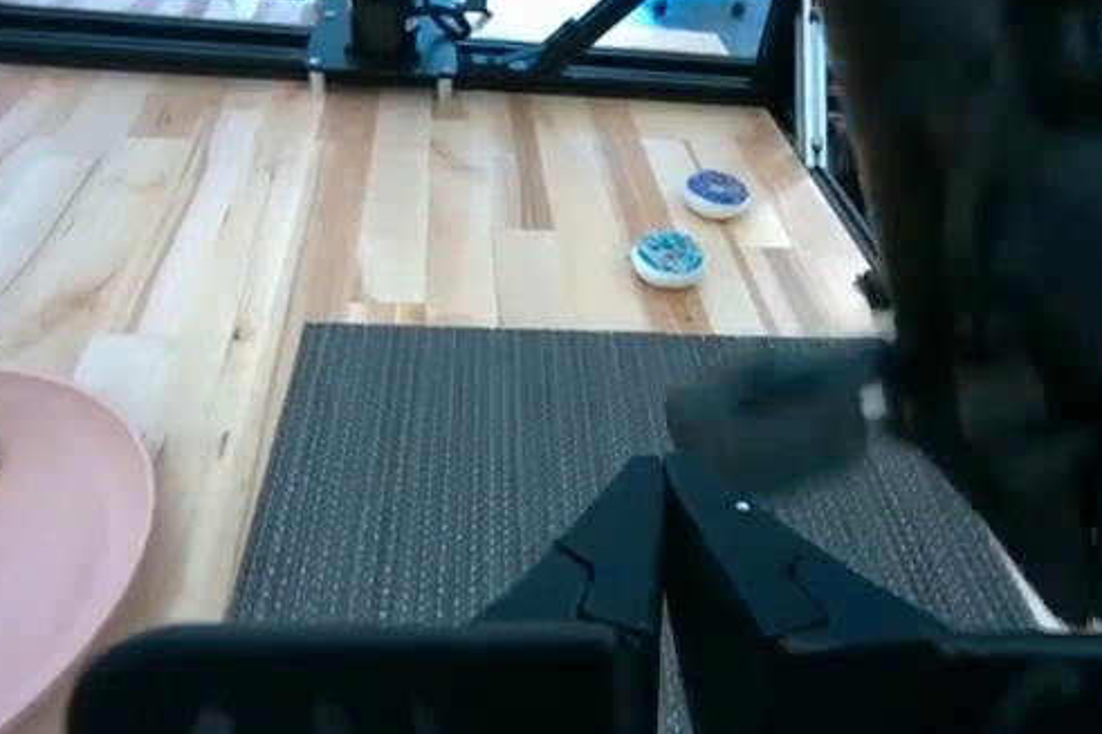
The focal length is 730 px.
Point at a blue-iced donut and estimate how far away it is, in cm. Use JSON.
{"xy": [717, 191], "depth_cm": 55.3}
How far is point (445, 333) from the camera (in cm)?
42.4
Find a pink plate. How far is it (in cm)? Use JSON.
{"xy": [3, 566], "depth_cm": 28.6}
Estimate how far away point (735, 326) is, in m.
0.463
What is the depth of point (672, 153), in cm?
62.0
